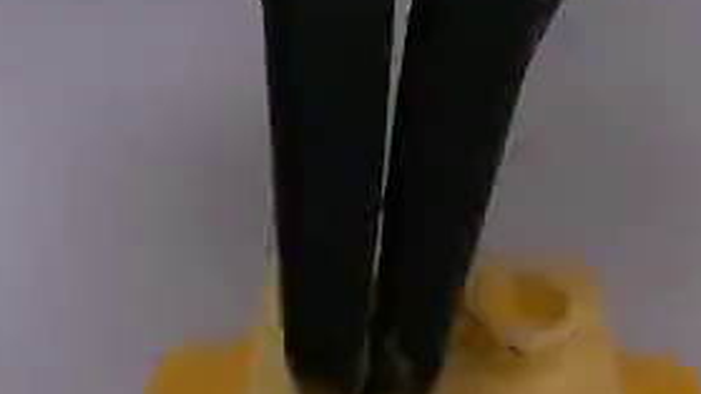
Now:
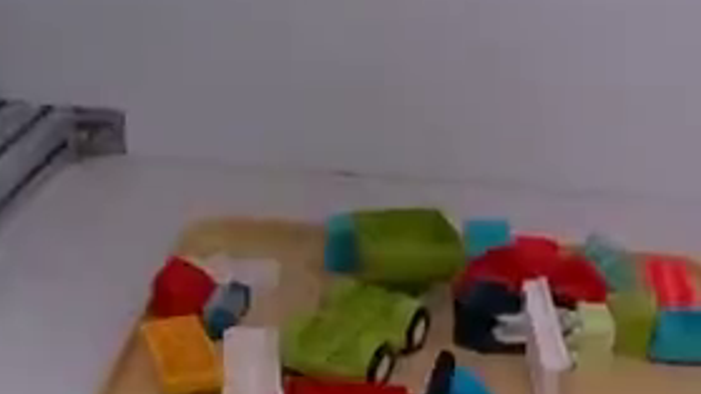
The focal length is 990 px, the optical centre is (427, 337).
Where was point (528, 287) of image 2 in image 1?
out of view
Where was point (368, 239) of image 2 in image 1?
out of view
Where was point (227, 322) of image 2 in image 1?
out of view
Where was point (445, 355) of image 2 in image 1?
out of view
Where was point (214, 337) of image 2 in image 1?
out of view
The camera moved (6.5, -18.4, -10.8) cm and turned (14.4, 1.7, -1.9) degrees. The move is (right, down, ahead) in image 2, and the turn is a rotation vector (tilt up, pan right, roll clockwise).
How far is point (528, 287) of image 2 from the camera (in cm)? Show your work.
In image 1: out of view, so can't triangulate
Depth by eye: about 59.1 cm
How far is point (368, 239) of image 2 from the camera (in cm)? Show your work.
In image 1: out of view, so can't triangulate
Depth by eye: about 62.9 cm
